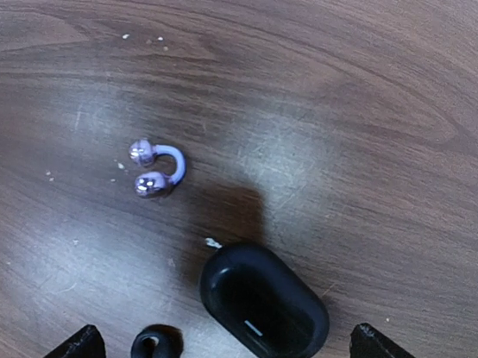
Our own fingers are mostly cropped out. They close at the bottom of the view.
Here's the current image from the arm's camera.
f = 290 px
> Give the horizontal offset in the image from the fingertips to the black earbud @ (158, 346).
left 3.4 centimeters
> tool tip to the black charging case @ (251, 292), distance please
2.8 centimeters
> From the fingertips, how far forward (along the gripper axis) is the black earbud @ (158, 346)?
2.6 centimeters
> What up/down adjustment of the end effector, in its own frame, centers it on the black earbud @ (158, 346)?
down 3.7 centimeters
